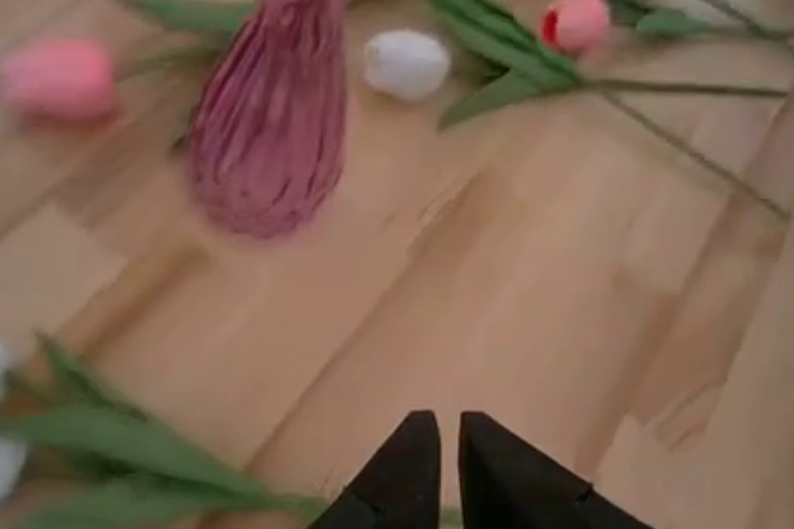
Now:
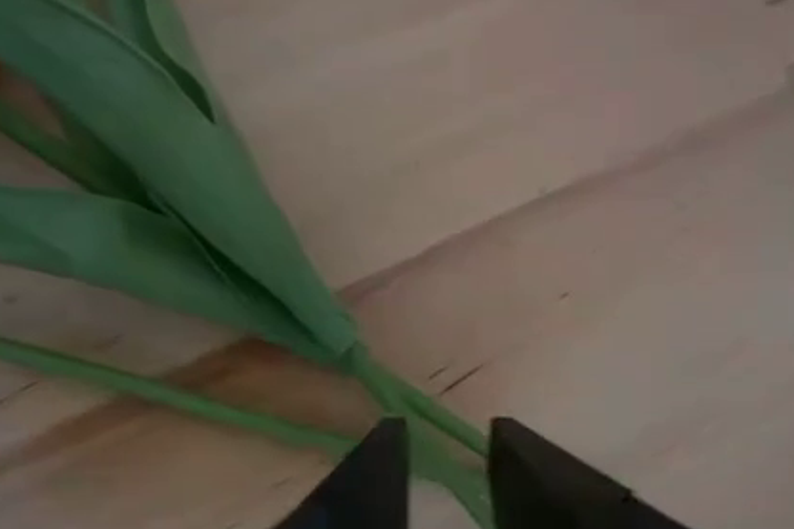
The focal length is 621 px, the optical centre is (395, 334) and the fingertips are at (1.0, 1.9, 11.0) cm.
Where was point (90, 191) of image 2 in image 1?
[103, 474]
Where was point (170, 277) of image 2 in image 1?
[161, 497]
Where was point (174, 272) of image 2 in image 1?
[161, 493]
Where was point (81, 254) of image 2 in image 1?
[117, 517]
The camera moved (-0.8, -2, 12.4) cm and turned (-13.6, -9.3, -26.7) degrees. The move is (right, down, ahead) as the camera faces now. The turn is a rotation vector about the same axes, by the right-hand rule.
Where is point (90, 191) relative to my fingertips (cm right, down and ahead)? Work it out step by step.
Same point in image 1: (103, 474)
Lens distortion: small
With the camera's turn undone = (103, 474) rotated by (13.6, 9.3, 26.7) degrees = (219, 211)
Parallax in x = 219 - 90 = 129 px
Pixels from centre = 219 - 395 = -176 px
Depth = (focal length * move right - pixels from centre * move ahead) / parallax = (621 * (-0.8) - (-176) * 12.4) / 129 = (-496.8 - (-2182.4)) / 129 = 1685.6 / 129 = 13.1 cm
Right of the camera = (x - centre x) * depth / focal length = (90 - 395) * 13.1 / 621 = -6.4 cm
Down from the camera = (y - centre y) * depth / focal length = (191 - 334) * 13.1 / 621 = -3.0 cm
Offset = (right, down, depth) - fingertips = (-6.4, -3.0, 13.1) - (1.0, 1.9, 11.0) = (-7.4, -4.9, 2.1) cm
Between the fingers? no
